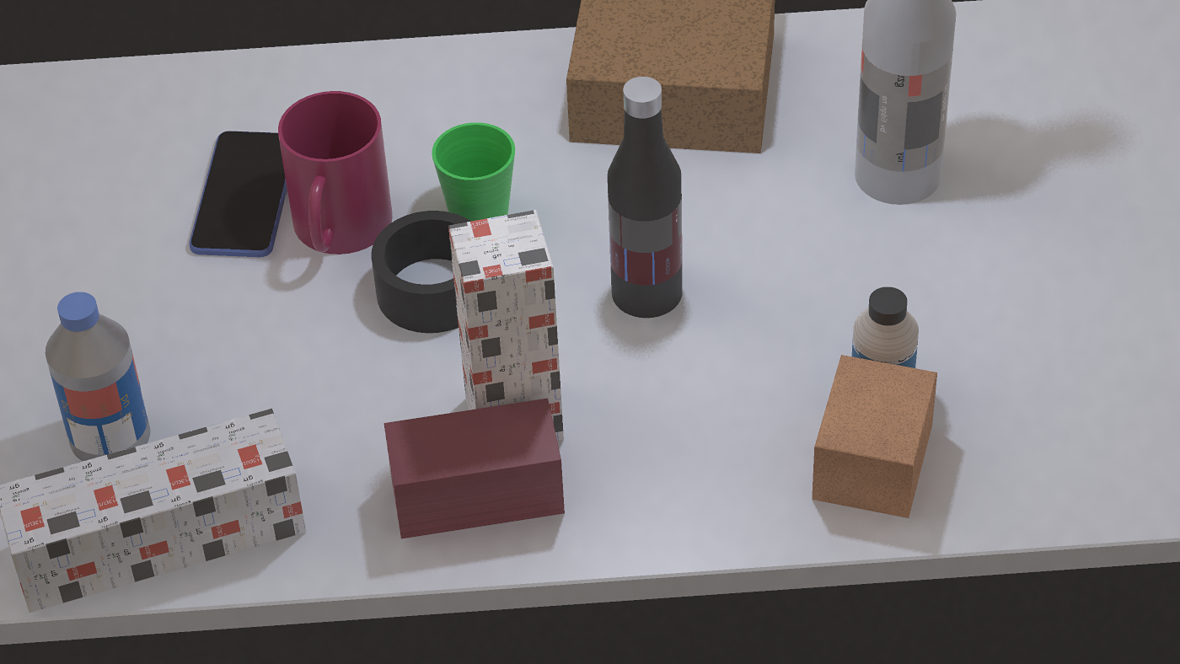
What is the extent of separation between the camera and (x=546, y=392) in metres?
2.083

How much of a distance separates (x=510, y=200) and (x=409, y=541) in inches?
15.07

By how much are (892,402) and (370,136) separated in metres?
0.526

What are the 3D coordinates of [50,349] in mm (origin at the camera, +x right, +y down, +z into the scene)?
(-420, 13, 2058)

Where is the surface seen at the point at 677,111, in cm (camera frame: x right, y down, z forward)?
(7.7, -19.4, 232.2)

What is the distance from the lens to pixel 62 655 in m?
2.960

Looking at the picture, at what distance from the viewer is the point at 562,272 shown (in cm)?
225.7

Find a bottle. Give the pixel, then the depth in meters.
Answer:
[645, 209], 2.123 meters

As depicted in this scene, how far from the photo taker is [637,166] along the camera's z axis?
6.899 ft

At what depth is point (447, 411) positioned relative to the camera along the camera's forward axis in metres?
2.154

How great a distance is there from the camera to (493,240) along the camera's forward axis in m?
2.002

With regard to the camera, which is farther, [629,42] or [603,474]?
[629,42]

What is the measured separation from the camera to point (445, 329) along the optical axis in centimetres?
221.2

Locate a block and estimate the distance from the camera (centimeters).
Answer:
(474,468), 202.7 centimeters

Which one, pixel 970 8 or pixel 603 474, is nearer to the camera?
pixel 603 474

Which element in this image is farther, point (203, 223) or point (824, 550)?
point (203, 223)

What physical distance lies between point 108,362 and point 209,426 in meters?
0.093

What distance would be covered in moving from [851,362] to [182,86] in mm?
721

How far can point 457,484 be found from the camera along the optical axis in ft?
6.661
